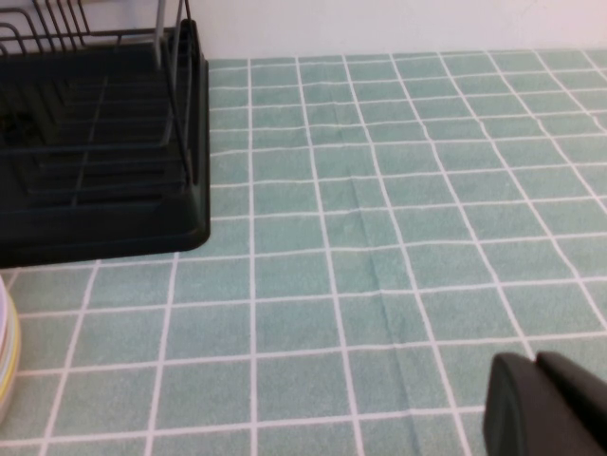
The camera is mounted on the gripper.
Say whether the surface at [231, 53] sits closer to the lens than the surface at [312, 440] does.
=> No.
Can you see whether the surface at [228, 368] or the surface at [136, 78] is farther from the camera?
=> The surface at [136, 78].
Compared with the surface at [185, 85], is the surface at [256, 330] closer to the camera?
=> Yes.
How far away does the surface at [291, 208] sit from the point where this was shot? Roughly is fine.
=> 417mm.
Give me the direct distance from the surface at [312, 440] to the surface at [185, 85]. Roughly is fine.
=> 294mm.
How distant is the surface at [231, 53] from the surface at [256, 330]? Roughly is fine.
=> 343mm.
